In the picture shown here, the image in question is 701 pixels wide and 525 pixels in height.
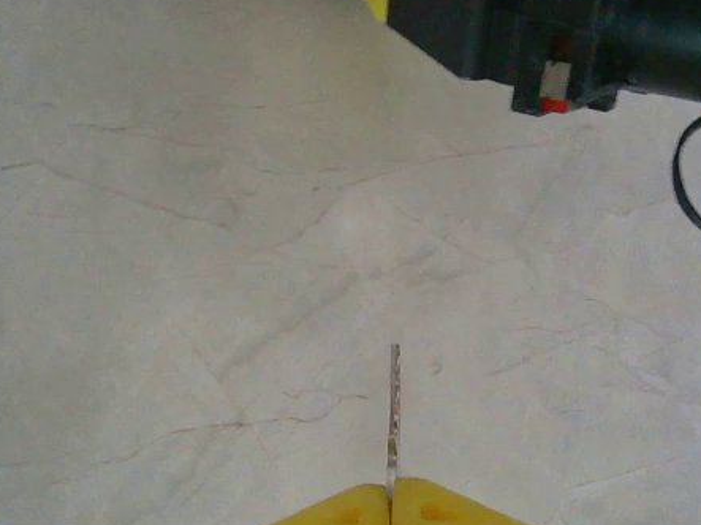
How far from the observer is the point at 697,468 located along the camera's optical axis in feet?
1.187

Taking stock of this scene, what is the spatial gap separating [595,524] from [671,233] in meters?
0.175

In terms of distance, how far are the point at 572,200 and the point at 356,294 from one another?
14.1cm

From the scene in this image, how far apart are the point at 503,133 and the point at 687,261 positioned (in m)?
0.168

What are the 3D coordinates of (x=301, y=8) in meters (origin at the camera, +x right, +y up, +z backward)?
(-0.018, 0.095, -0.237)

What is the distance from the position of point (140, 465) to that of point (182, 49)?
0.444 ft

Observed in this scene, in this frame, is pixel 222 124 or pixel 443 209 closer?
pixel 222 124

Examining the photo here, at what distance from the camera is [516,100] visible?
170 millimetres

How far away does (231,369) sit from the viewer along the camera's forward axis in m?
0.212

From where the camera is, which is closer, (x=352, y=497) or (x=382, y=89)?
(x=352, y=497)

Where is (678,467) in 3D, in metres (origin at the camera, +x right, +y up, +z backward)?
(0.193, -0.121, -0.350)

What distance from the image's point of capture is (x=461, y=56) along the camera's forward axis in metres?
0.176

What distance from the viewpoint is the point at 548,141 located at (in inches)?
12.08

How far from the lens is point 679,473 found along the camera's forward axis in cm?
35.1

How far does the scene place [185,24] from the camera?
213 mm

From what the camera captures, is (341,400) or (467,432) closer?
(341,400)

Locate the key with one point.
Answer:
(394,404)

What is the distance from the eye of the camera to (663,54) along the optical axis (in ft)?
0.513
